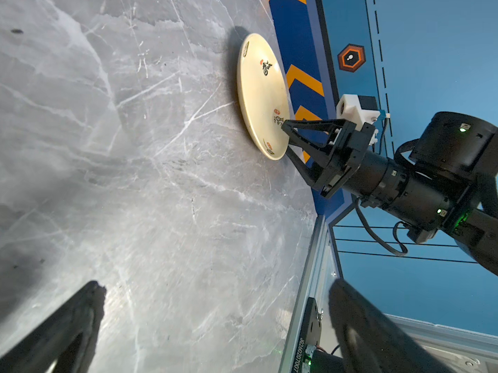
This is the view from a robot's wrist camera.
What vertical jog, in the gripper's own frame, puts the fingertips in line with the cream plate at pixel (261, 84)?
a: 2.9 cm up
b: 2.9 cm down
a
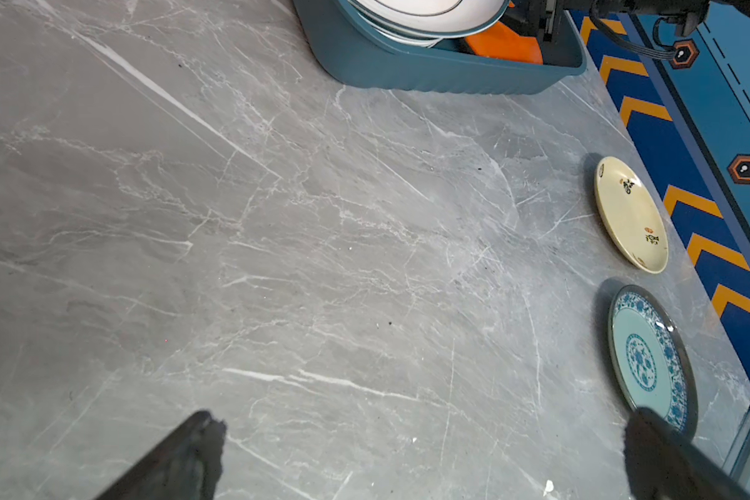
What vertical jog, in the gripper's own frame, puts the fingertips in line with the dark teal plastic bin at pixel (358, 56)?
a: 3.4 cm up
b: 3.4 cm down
a
